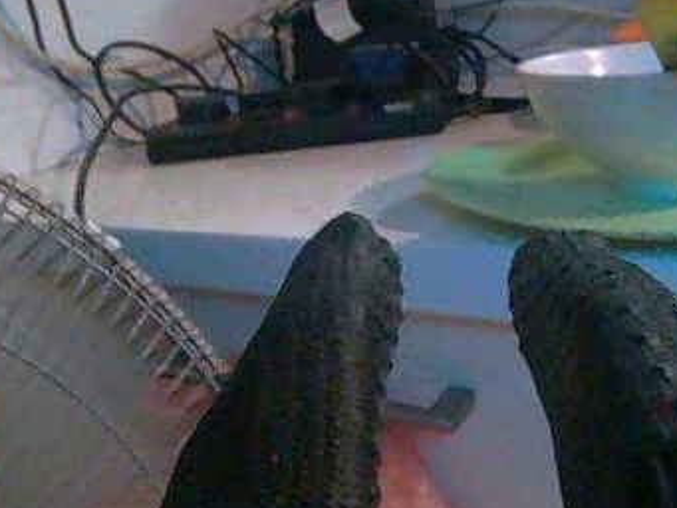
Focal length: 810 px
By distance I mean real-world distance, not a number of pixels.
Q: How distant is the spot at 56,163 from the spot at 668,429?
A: 72.4 cm
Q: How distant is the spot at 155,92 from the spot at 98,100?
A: 5.3 cm
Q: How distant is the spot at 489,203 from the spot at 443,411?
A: 10.7 cm
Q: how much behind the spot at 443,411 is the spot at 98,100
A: 34.7 cm
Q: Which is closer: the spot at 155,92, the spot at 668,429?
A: the spot at 668,429
